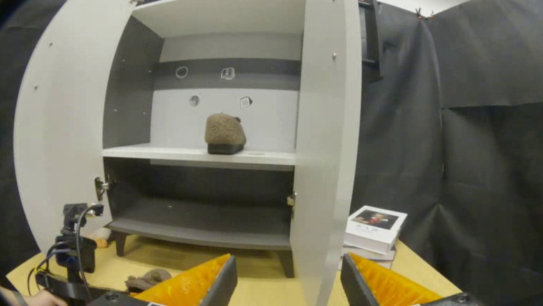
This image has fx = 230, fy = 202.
Operator: distance from camera to pixel <430, 202>? [mm]
Robot: Roughly 889 mm from the viewpoint.
Operator: Pixel <229, 22> vs pixel <364, 119>: is the first one farther from the camera?
Robot: no
Operator: What's the distance to the shoe cabinet at <204, 155> from the camera position? [mm]
Robot: I'd say 420 mm.
Operator: From where this photo was taken, how far away is pixel <422, 184>? [mm]
Robot: 896 mm or so.
Operator: For pixel <379, 110> and pixel <107, 164>, whose distance to the camera is larger?
Robot: Looks like pixel <379, 110>.
Operator: At what distance from the camera does pixel <292, 61> appear? [mm]
Robot: That's 641 mm.
